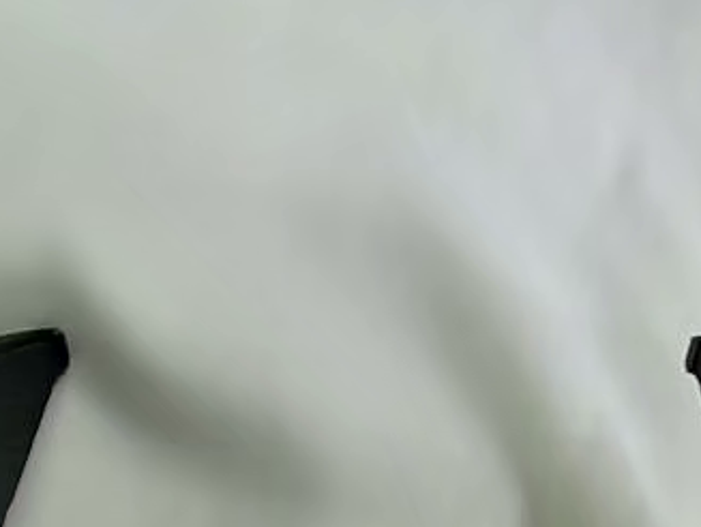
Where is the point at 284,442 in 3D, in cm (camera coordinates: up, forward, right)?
(-2.7, 9.7, -1.0)

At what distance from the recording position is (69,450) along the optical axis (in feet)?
0.312

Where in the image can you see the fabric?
(384, 146)

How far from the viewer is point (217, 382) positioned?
9.6 centimetres

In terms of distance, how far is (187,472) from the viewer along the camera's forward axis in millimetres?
96

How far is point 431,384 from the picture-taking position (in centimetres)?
10.6

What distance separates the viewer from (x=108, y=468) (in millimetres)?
95

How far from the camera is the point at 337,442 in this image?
0.098 metres

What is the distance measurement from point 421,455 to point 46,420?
5.6cm

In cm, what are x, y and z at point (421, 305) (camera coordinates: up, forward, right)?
(-0.7, 11.0, 1.2)

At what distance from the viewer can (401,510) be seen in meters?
0.099

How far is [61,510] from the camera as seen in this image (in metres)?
0.091
